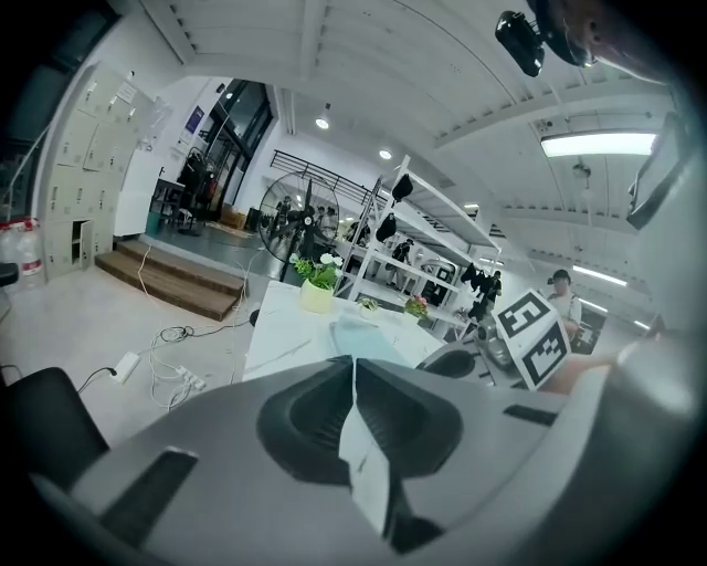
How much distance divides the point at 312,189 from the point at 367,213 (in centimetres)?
84.9

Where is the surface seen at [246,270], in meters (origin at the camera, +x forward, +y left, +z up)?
(1.817, 1.276, 0.105)

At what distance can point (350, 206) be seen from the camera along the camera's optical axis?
7.174 m

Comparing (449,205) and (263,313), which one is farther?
(449,205)

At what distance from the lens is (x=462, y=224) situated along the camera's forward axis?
6.358 feet

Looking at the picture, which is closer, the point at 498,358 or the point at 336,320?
the point at 498,358

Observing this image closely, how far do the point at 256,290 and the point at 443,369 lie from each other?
2.087 metres

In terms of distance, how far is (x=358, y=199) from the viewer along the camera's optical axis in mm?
7144

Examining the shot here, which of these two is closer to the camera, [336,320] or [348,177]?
[336,320]

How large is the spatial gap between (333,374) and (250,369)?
0.205 metres

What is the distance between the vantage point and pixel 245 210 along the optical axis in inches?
211.26

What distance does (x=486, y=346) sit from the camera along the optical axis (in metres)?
0.161

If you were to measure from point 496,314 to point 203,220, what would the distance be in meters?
5.461

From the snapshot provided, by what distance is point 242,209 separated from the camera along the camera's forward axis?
5.159 meters

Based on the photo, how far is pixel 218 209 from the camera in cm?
410.0

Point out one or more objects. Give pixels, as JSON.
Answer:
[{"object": "towel", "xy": [359, 337]}]

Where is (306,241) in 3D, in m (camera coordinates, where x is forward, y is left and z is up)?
(1.436, 0.410, 0.334)

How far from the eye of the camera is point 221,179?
3.648 meters
